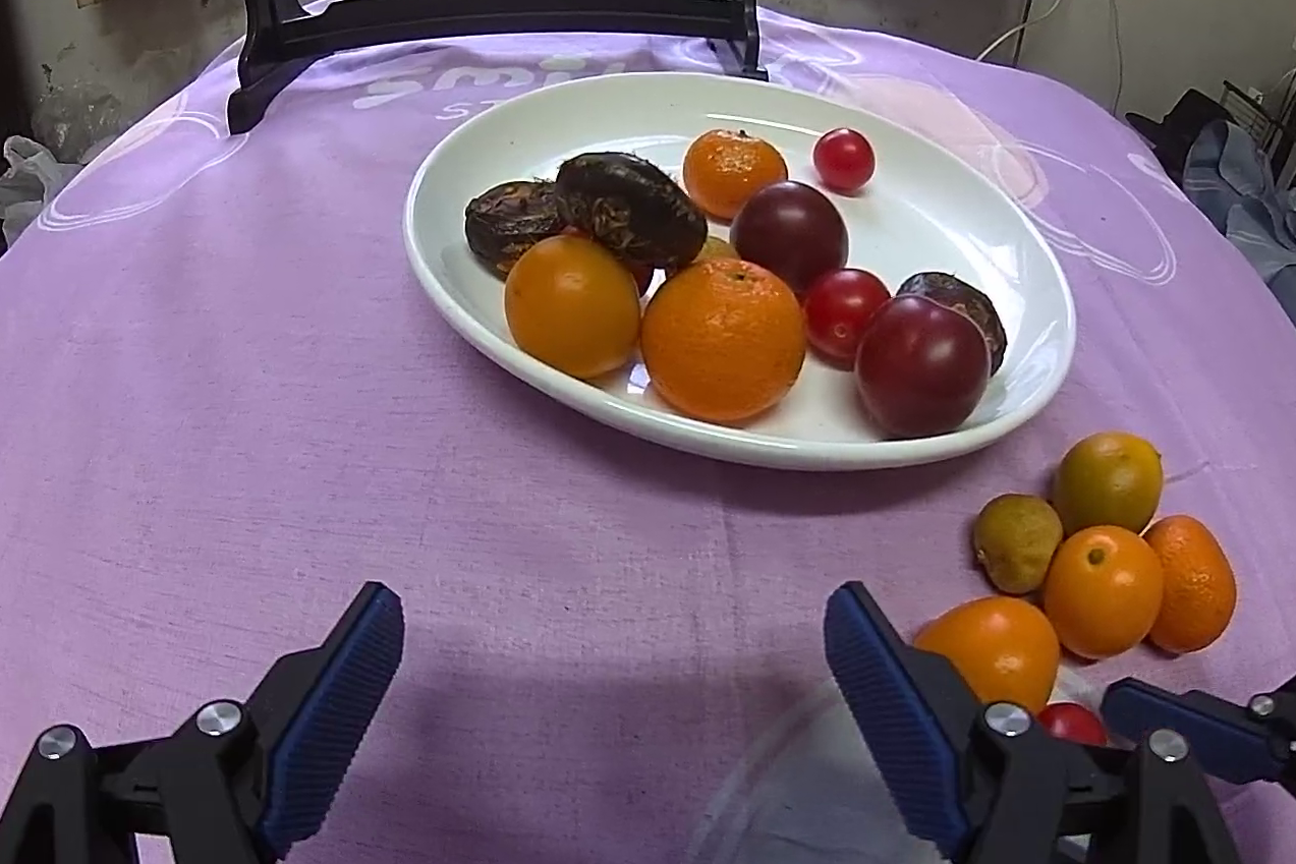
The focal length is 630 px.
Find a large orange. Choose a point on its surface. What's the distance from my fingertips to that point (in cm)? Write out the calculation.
Where the fingertips would meet: at (610, 592), depth ≈ 13.1 cm
Large orange: at (725, 340), depth ≈ 15.3 cm
Ahead = object depth - fingertip depth = 15.3 - 13.1 = 2.2 cm
Right of the fingertips ≈ 2.8 cm
Down from the fingertips ≈ -5.7 cm
Straight-line distance = √(ahead² + right² + down²) = √(2.2² + 2.8² + (-5.7)²) = 6.7 cm
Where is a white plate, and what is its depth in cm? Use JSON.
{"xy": [923, 211], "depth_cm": 26.0}
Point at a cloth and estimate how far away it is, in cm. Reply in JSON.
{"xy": [612, 841], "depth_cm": 11.3}
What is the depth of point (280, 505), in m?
0.16
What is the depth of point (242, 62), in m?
0.32
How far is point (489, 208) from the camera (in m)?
0.20
